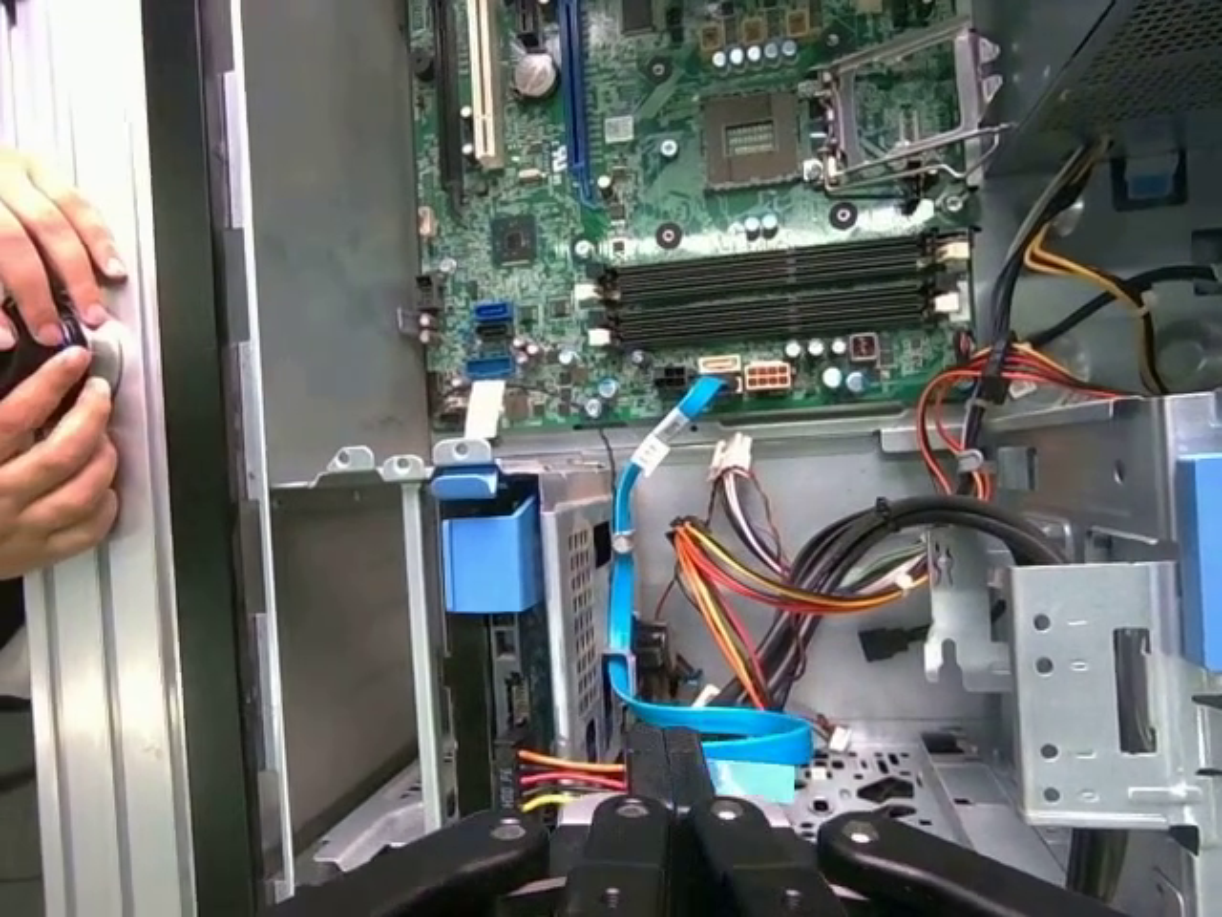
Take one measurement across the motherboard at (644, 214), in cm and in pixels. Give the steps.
Real size ≈ 24.1 cm
Endpoints: (419, 214), (970, 214)
Apparent size = 970 - 419 = 551 px
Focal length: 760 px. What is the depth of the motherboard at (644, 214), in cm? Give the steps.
Distance = focal length × real size / apparent size = 760 × 24.1 / 551 = 33.2 cm
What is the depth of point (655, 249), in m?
0.33
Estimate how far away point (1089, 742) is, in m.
0.17
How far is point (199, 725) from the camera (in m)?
0.21
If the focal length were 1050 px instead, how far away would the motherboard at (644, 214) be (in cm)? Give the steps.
Distance = focal length × real size / apparent size = 1050 × 24.1 / 551 = 45.9 cm
